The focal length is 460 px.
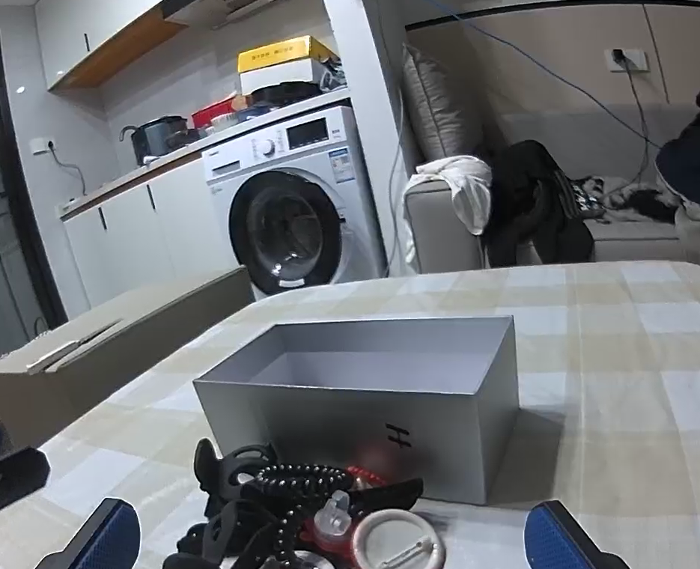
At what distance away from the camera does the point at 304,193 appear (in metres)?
1.504

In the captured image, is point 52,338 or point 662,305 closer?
point 662,305

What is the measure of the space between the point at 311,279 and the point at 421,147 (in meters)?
0.596

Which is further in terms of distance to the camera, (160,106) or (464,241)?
(160,106)

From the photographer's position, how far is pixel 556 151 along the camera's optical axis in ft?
5.105

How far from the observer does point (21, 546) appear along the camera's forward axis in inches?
8.87

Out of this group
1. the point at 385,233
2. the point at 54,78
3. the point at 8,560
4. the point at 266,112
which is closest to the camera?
the point at 8,560

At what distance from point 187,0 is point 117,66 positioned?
0.862 meters

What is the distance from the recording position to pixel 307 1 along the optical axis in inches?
74.94

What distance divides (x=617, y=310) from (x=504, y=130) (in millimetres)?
1449

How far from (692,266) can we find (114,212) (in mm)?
2279

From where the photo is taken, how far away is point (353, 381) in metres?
0.340

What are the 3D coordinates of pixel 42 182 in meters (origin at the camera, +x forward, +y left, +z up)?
(2.131, 1.691, 0.654)

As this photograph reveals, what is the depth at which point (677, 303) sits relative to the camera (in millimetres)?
383

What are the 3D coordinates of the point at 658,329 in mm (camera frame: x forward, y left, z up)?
(344, -274, -28)

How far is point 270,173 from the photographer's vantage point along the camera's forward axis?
1.550m

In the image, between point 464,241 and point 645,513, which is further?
point 464,241

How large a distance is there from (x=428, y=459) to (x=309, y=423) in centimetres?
6.9

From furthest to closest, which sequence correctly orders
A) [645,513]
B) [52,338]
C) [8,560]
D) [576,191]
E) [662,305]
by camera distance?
[576,191] → [52,338] → [662,305] → [8,560] → [645,513]

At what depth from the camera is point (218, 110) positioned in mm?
2093

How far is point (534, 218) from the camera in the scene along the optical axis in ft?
3.938

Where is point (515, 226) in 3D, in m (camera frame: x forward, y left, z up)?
(1.186, -0.443, 0.168)

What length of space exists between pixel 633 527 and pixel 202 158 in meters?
1.866
